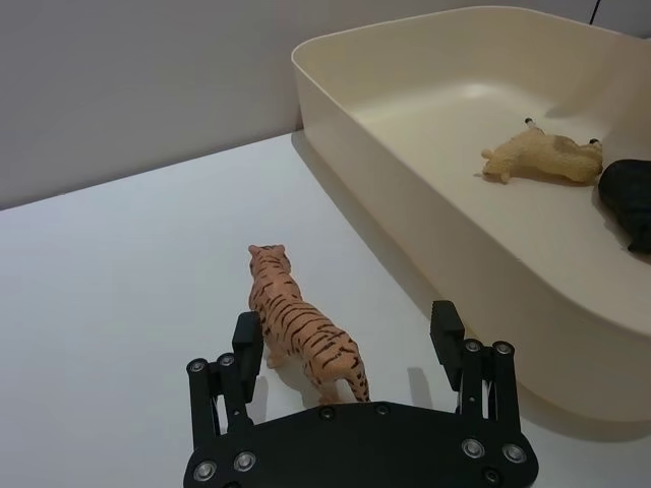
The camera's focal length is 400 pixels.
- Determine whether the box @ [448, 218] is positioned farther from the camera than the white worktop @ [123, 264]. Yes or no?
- no
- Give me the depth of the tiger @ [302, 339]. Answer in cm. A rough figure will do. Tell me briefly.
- Looking through the camera, the tiger @ [302, 339] is about 16cm away.
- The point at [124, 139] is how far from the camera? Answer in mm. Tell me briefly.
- Along the camera's viewing axis, the point at [124, 139] is 320mm out.
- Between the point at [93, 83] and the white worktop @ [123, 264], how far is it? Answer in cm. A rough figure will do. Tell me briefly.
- Between the white worktop @ [123, 264] and the point at [93, 83], the distance is 14cm.
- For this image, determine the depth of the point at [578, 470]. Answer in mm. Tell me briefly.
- The distance from the camera to the point at [578, 470] is 176mm.
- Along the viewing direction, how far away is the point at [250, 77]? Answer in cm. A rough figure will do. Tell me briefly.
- The point at [250, 77] has a depth from the camera of 34cm.
